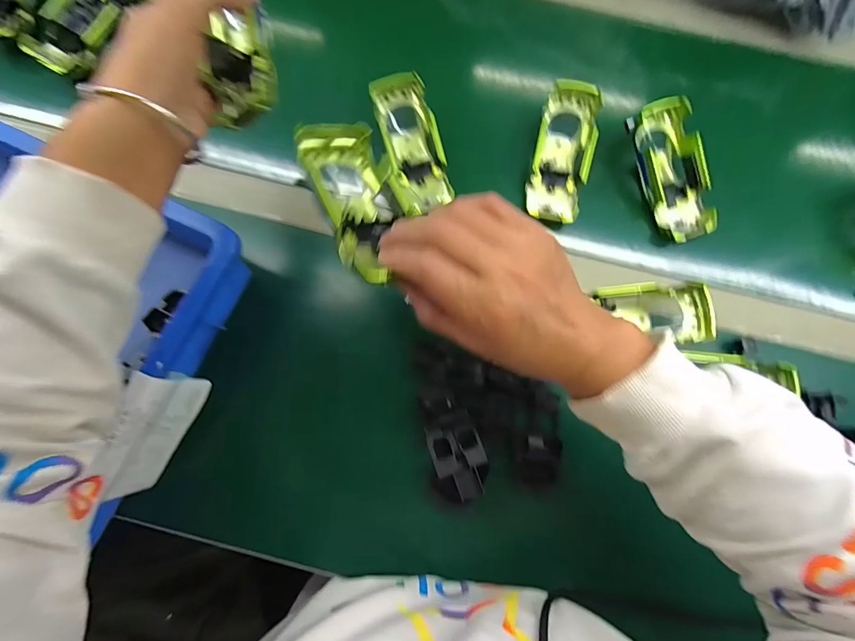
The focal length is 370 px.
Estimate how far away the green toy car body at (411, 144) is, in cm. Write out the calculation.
Edges: (392, 74), (425, 214)
Actual size ≈ 14.8 cm
Size in the image = √((425 - 392)² + (214 - 74)²) = 144 px
Distance = focal length · actual size / size in the image = 370 · 14.8 / 144 = 38.0 cm
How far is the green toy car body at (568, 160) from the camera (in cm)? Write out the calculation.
Edges: (581, 80), (548, 221)
Actual size ≈ 15.1 cm
Size in the image = √((581 - 548)² + (221 - 80)²) = 145 px
Distance = focal length · actual size / size in the image = 370 · 15.1 / 145 = 38.5 cm
